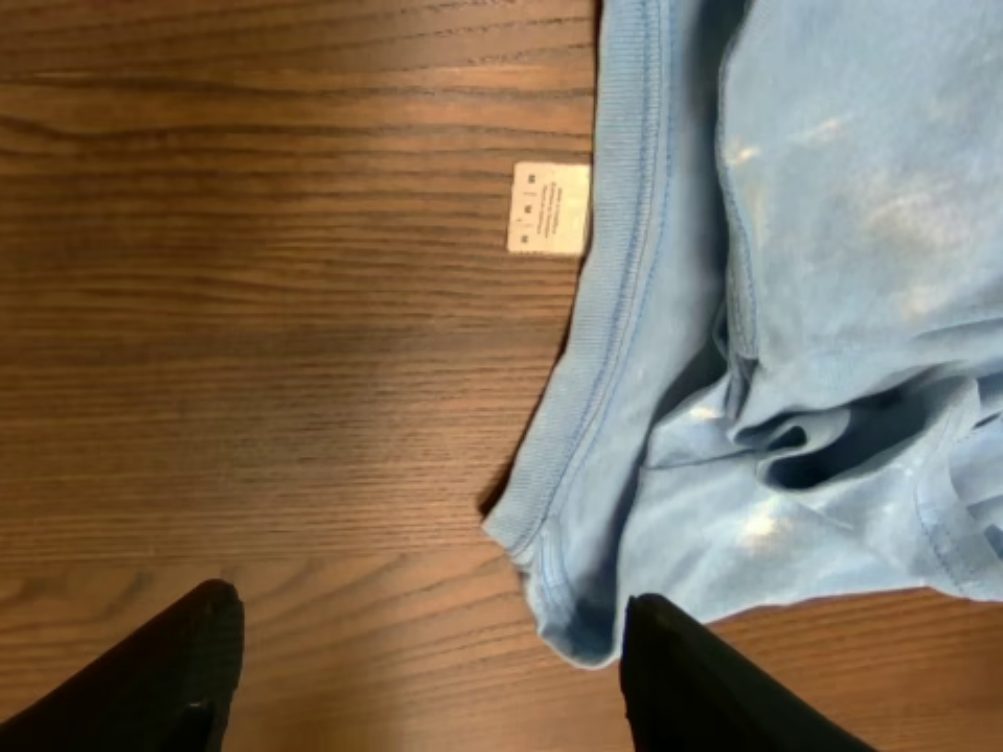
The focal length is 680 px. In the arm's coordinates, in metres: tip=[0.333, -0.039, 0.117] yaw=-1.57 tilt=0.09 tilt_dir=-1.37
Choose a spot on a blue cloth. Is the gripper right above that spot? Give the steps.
Blue cloth: pixel (818, 429)
Spot straight below the gripper: (398, 313)
Error right in the image ≈ 0.147 m
Error up in the image ≈ -0.044 m
Image right, in the arm's axes = (cos(yaw), sin(yaw)) = (cos(-1.57), sin(-1.57)) = (0.001, -1.000)
Image up, in the arm's axes = (-sin(yaw), cos(yaw)) = (1.000, 0.001)
Move = error right × image right + error up × image up = 0.147 × (0.001, -1.000) + (-0.044) × (1.000, 0.001) = (-0.044, -0.147) m
Target = tip + move = (0.333, -0.039) + (-0.044, -0.147) = (0.289, -0.186) m
Length of the move = √((-0.044)² + (-0.147)²) = 0.153 m
Lined up (within 0.02 m)? 0.153 ≥ 0.02, so no
